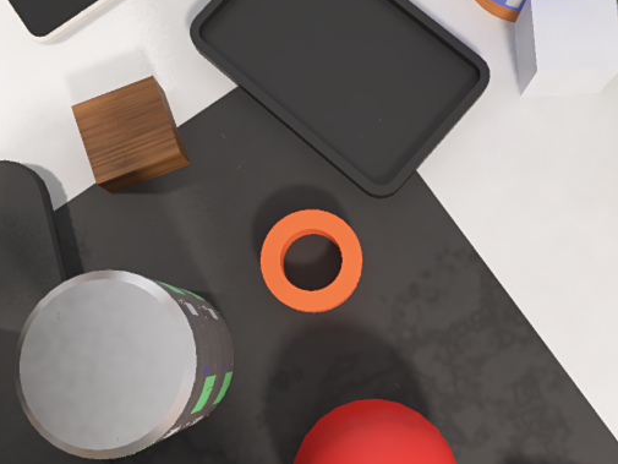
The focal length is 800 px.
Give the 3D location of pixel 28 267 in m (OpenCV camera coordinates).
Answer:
(-0.149, 0.019, 0.426)

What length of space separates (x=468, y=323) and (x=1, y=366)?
0.244 m

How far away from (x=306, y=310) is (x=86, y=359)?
0.125 m

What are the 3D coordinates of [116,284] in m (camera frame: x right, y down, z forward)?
(-0.077, 0.021, 0.321)

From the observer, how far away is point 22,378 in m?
0.318

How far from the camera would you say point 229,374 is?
0.408m

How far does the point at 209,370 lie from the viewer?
1.148ft

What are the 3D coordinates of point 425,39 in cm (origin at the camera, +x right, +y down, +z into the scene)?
(6.4, -10.6, 43.9)

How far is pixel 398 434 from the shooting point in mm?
354

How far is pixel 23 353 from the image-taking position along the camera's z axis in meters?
0.319

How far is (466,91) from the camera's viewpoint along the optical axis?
0.434 metres

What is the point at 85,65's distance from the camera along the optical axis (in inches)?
17.79

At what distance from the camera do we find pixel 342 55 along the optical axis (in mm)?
441

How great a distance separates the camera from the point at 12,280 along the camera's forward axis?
426 mm
